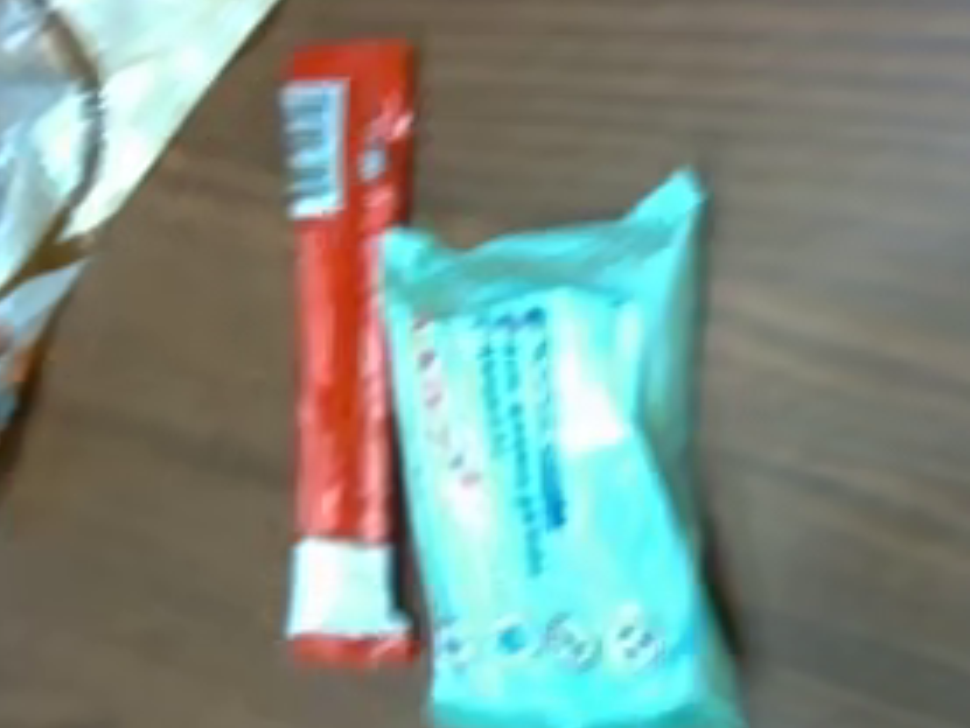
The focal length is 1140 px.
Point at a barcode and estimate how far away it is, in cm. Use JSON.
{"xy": [309, 99], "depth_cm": 28.2}
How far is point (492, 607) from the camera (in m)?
0.268
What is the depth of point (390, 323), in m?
0.265
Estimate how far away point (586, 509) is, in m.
0.255
